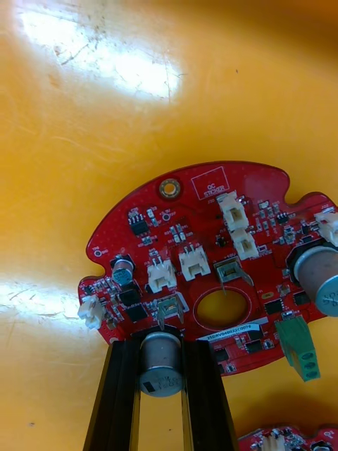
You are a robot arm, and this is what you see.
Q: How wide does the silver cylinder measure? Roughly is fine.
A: 14 millimetres.
